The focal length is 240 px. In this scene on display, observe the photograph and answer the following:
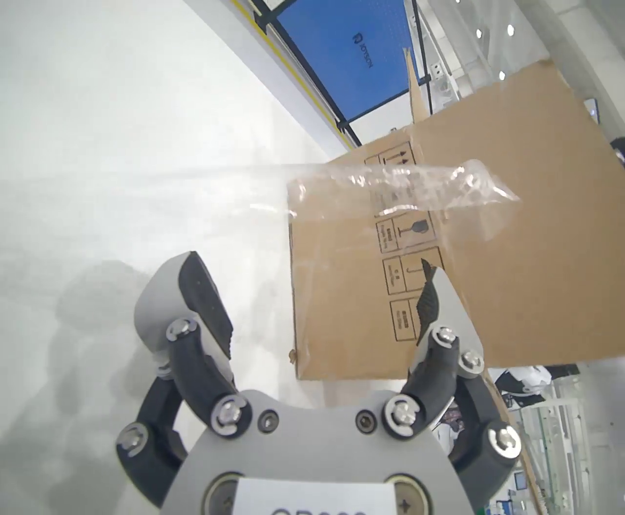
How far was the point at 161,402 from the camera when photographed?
0.235 feet

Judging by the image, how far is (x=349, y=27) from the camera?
186.4 centimetres

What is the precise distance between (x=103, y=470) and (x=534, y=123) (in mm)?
345

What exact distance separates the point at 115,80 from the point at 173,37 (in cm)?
9.2

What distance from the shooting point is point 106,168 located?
0.133 meters

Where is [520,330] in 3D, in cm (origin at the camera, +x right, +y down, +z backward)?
(13.4, 4.8, -14.8)

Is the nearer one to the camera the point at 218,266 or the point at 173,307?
the point at 173,307

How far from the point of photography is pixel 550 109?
15.7 cm

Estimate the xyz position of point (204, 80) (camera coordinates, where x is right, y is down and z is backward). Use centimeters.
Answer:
(-11.2, -17.3, -21.8)

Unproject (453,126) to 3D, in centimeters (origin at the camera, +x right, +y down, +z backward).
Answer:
(12.0, -11.8, -20.2)

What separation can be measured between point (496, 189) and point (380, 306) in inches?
4.98

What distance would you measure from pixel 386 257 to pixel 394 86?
121.57 inches

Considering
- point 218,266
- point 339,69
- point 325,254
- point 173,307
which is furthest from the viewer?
point 339,69

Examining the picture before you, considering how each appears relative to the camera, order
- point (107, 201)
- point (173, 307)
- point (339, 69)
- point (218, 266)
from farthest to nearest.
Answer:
1. point (339, 69)
2. point (218, 266)
3. point (107, 201)
4. point (173, 307)

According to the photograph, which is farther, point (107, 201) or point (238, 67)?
point (238, 67)

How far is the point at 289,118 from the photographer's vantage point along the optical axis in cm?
36.4

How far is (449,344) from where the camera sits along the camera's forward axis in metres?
0.076

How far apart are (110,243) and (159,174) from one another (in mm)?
62

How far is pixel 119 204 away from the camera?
5.32 inches

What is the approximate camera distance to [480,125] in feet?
0.618

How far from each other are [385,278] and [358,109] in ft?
10.356

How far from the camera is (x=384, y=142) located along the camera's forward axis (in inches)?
9.53
